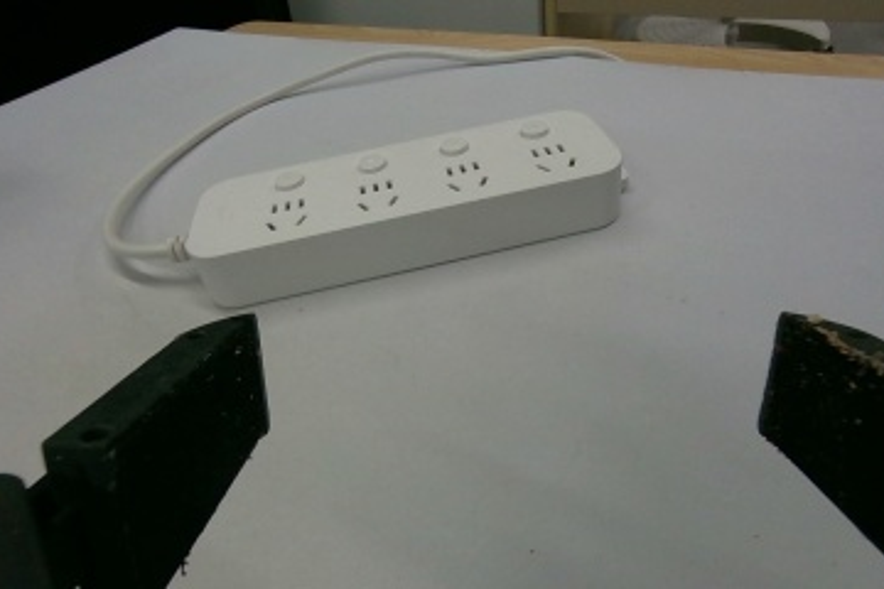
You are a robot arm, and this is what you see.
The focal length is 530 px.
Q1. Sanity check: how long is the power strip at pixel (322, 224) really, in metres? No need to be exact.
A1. around 0.20 m

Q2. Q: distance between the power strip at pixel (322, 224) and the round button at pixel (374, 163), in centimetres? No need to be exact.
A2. About 5 cm.

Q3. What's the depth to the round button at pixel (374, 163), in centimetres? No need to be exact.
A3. About 26 cm.

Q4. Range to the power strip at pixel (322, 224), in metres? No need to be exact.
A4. I'd estimate 0.23 m.

